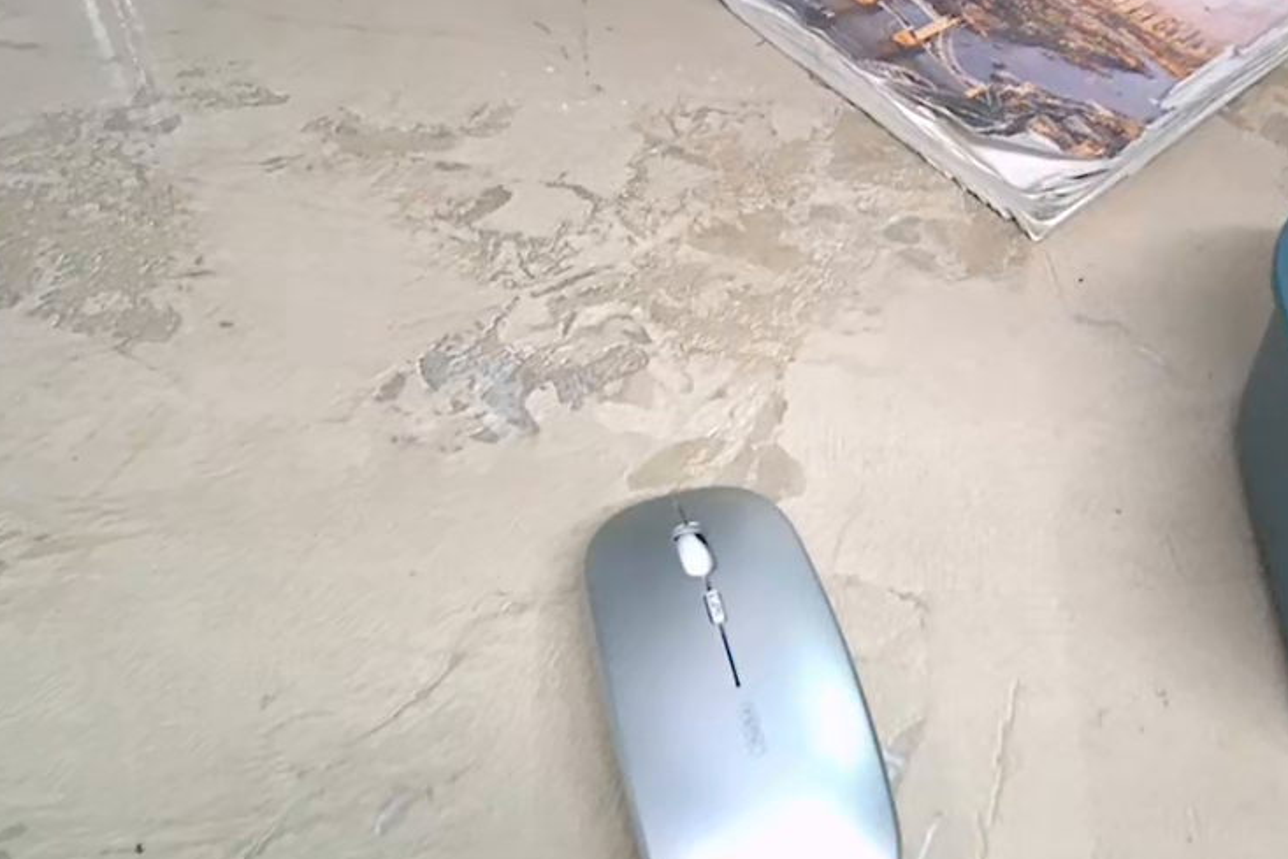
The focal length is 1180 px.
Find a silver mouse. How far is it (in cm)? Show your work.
Position in the image: (749, 757)
Opposite edges: (619, 759), (865, 699)
Apparent size = √((865 − 619)² + (759 − 699)²) = 253 px
True size ≈ 5.4 cm
Depth = focal length × true size ÷ apparent size = 1180 × 5.4 ÷ 253 = 25.2 cm
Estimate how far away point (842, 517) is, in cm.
31.8
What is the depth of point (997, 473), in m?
0.330
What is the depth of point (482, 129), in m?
0.412
